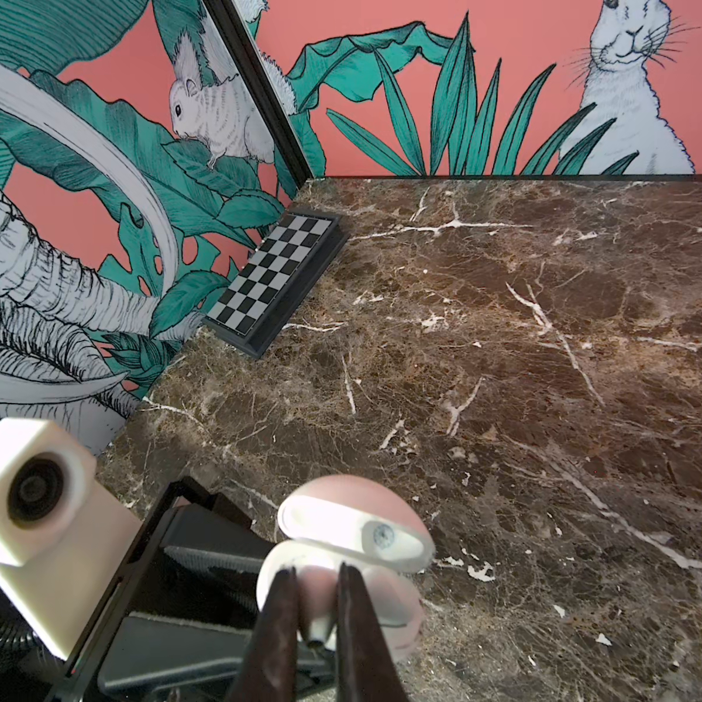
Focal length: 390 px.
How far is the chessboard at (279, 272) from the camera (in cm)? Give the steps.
True span: about 24.9 cm
Edge pixels: (229, 342), (323, 214)
Span in pixels = sqrt((323 - 229)^2 + (342 - 214)^2) = 159 px
Depth = focal length * true span / span in pixels = 390 * 24.9 / 159 = 61.1 cm
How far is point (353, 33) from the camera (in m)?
0.563
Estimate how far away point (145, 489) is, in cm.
55.2
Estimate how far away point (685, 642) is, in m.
0.261
